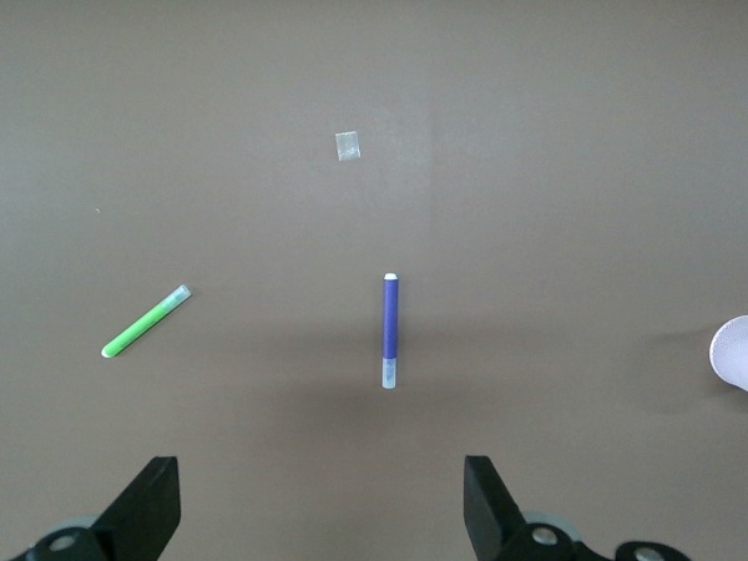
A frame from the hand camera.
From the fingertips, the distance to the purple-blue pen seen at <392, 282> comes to 39 cm.
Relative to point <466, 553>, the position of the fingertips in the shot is higher.
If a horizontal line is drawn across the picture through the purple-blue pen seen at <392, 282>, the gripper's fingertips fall below it.
